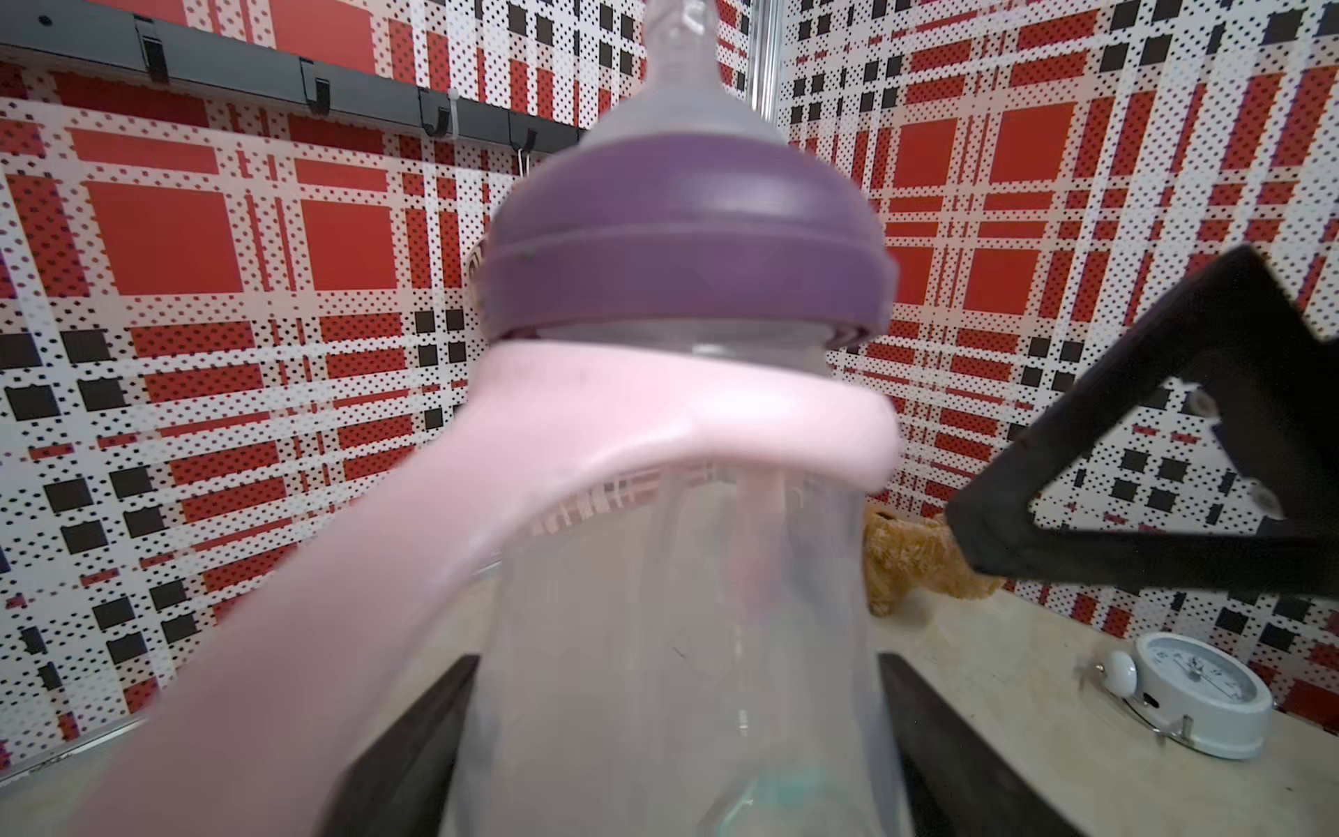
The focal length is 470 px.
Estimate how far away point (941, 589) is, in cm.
45.8
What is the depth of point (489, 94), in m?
0.47
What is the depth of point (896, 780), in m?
0.07
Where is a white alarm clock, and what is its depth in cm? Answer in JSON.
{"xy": [1202, 696], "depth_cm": 37.3}
